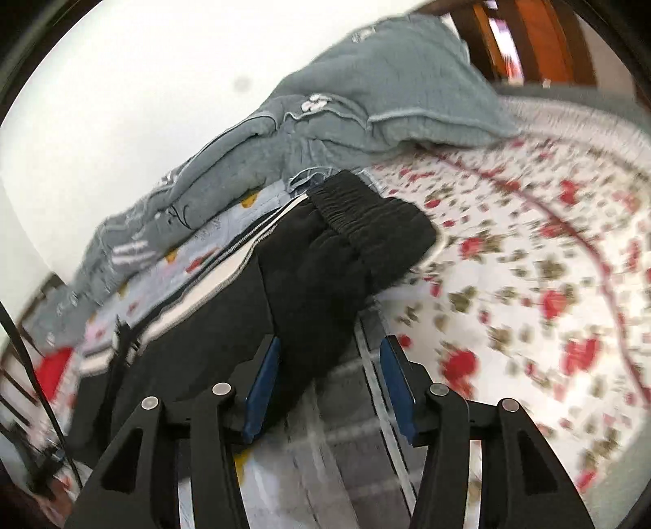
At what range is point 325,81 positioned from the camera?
403 millimetres

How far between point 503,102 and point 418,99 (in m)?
0.14

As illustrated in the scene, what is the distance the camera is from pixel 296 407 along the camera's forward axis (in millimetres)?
135

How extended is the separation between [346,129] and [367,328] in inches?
14.54

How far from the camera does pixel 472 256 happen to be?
15.3cm

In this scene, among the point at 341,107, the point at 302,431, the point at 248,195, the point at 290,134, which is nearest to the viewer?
the point at 302,431

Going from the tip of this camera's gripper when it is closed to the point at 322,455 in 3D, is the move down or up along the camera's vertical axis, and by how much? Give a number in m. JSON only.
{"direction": "down", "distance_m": 0.061}

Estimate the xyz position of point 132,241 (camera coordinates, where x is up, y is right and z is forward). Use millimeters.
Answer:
(91, -507, 493)

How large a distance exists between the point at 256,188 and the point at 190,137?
1.377 ft

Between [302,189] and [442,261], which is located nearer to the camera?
[442,261]

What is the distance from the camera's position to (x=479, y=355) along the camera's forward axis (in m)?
0.11

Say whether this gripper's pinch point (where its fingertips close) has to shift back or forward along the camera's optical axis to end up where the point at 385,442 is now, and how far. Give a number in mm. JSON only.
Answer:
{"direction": "back", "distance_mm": 24}

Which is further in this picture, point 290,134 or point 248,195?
point 248,195

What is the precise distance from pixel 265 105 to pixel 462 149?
412 mm

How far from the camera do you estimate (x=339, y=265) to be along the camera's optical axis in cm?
13.7

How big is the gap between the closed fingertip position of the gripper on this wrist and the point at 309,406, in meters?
0.04

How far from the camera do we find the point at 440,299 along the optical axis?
143 mm

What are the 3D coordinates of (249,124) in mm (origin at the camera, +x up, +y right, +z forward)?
(294, -155, 402)

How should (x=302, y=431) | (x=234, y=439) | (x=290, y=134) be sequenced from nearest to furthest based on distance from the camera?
(x=234, y=439) → (x=302, y=431) → (x=290, y=134)

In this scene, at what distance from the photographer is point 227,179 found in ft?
1.47

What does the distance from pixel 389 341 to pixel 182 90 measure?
883mm

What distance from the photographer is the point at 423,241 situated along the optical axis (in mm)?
127

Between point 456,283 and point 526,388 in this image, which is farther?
point 456,283

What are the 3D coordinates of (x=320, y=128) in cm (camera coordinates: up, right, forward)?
(27.0, -1.8, 40.2)

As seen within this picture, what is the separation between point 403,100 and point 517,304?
0.31m

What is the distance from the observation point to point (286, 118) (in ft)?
1.45

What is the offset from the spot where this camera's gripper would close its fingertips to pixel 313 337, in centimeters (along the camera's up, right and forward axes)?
(0.6, -0.9, -0.5)
